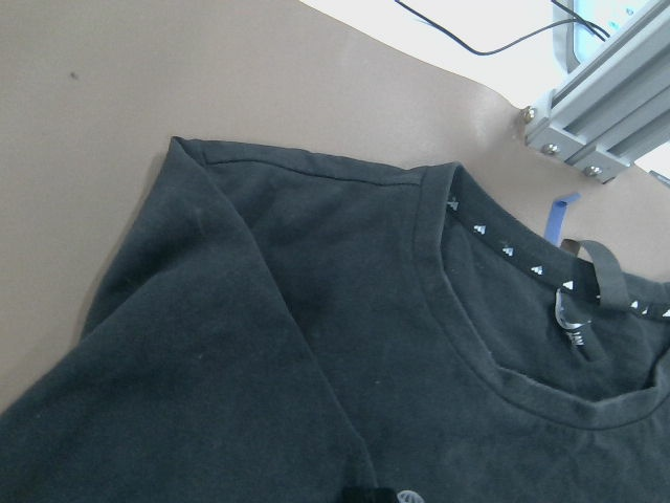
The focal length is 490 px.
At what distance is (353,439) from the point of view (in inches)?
8.55

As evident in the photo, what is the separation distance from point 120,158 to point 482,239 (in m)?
0.20

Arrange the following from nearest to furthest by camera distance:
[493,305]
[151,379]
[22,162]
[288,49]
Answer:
[151,379]
[22,162]
[493,305]
[288,49]

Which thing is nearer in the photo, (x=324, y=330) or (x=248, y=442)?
(x=248, y=442)

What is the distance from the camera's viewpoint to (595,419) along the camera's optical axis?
0.26 meters

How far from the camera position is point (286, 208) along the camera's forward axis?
0.825 feet

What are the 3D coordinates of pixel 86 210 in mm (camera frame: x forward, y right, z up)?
(223, -114, 20)

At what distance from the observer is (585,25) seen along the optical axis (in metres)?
0.55

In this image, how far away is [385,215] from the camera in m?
0.27

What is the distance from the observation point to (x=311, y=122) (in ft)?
0.91

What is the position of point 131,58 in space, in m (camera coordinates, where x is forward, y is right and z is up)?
(0.257, -0.108, 0.104)

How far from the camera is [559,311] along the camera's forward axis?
0.899 feet

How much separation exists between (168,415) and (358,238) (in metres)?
0.12

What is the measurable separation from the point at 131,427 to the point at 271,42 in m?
0.22

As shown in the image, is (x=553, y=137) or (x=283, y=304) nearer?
(x=283, y=304)

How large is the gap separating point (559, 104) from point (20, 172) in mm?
290

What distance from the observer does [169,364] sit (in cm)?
20.5

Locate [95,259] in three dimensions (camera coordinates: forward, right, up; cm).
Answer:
(21.7, -10.7, -0.2)

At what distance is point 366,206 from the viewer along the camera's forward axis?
26.6cm

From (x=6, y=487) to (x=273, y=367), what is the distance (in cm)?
10.8

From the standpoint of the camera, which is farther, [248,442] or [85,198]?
[85,198]

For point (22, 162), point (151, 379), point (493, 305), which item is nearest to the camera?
point (151, 379)

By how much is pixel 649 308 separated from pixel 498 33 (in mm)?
348
